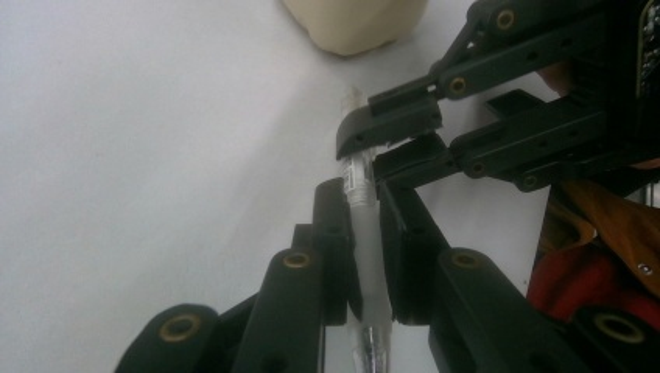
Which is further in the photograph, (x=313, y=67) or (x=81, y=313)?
(x=313, y=67)

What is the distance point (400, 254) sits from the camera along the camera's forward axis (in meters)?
0.078

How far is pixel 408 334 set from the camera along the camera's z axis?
0.157m

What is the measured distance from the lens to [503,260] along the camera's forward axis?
0.594 feet

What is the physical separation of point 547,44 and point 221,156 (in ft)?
0.470

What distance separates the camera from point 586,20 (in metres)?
0.102

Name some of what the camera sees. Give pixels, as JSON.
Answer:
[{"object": "clear pen", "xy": [363, 202]}]

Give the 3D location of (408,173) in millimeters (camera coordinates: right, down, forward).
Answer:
(30, -5, 129)

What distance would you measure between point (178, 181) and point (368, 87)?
0.123 meters

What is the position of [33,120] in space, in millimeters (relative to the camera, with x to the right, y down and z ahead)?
(-141, -32, 159)

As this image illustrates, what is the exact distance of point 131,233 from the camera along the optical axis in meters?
0.148

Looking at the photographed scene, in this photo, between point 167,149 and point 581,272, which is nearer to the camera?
point 167,149

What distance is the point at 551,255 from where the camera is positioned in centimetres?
28.4

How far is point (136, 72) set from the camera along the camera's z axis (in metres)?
0.181

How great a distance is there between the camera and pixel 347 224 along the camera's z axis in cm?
8.5

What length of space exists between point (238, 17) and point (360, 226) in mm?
180

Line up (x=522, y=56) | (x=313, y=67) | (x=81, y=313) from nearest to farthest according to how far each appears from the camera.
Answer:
1. (x=522, y=56)
2. (x=81, y=313)
3. (x=313, y=67)
